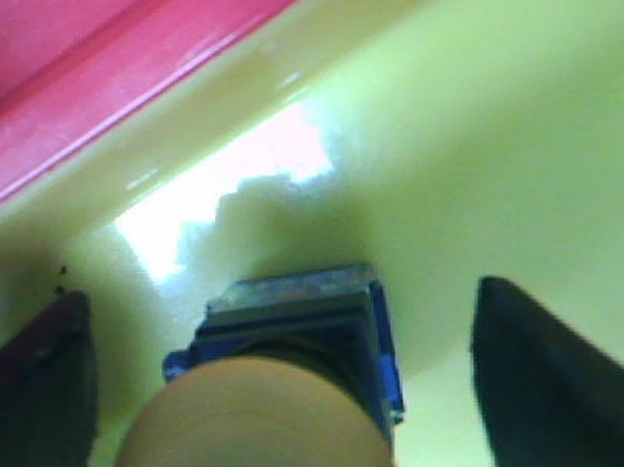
Is the tool center point of the end effector to the left of the yellow tray at pixel [560, 94]? Write 1 for yes and 0 for no. 1
Imagine someone sliding the yellow button at pixel [257, 440] over to the yellow tray at pixel [560, 94]. Right or left, in the image? right
Does moving the yellow button at pixel [257, 440] to where the yellow tray at pixel [560, 94] is mean moving it farther from the camera or closer to the camera? farther
